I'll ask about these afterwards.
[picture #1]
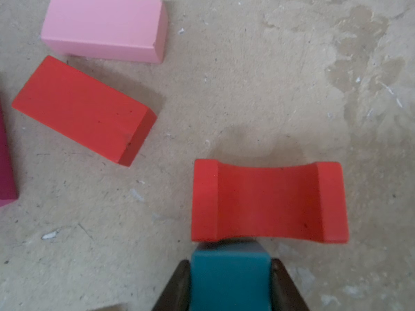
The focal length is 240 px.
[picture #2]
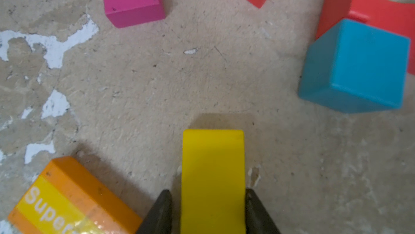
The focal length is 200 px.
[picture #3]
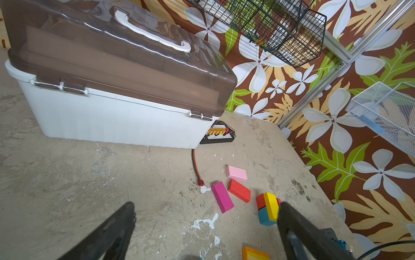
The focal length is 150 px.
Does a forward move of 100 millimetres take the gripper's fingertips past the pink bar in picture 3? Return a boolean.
False

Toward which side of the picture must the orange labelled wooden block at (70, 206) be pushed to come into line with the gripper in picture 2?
Right

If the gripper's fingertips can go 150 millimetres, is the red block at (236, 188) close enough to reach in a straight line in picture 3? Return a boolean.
False

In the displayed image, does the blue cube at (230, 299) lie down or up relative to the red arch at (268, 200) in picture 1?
Down

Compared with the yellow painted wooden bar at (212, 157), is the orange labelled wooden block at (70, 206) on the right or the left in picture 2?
Left

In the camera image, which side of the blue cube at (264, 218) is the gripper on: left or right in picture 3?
Left

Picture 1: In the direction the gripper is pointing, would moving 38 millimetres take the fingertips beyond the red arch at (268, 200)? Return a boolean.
True

